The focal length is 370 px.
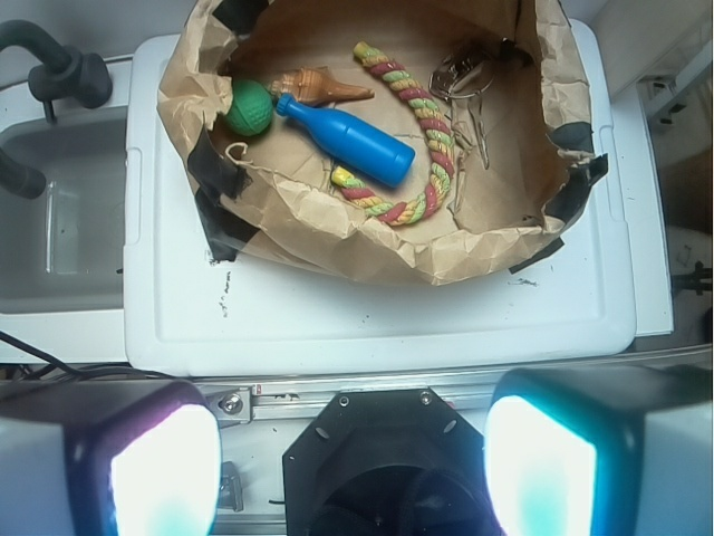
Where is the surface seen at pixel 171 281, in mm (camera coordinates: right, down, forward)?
(-139, 7, 301)

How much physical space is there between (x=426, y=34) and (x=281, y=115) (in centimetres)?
13.9

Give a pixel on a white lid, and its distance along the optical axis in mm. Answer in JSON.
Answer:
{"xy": [391, 312], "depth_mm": 296}

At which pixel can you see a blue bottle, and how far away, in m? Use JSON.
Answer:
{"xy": [353, 141], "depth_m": 0.271}

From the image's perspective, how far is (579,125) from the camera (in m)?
0.19

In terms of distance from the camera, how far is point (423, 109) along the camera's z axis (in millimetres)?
289

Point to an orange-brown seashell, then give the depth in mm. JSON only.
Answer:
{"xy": [322, 87], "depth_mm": 284}

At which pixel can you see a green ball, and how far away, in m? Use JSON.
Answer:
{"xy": [251, 108], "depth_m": 0.269}

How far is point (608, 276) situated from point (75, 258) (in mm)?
471

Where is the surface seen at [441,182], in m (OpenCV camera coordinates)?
(0.080, -0.071, 0.287)

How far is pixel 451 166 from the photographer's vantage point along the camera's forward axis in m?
0.28

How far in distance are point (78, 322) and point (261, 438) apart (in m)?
0.19

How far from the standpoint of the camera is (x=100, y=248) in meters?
0.32

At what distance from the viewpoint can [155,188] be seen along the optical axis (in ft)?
1.01

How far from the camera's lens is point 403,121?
0.30 m

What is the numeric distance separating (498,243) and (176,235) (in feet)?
0.81

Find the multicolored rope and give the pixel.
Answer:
[440,158]

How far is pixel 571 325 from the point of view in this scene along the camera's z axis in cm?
29.6

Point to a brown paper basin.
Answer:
(379, 240)

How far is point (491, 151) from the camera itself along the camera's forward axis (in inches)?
11.53
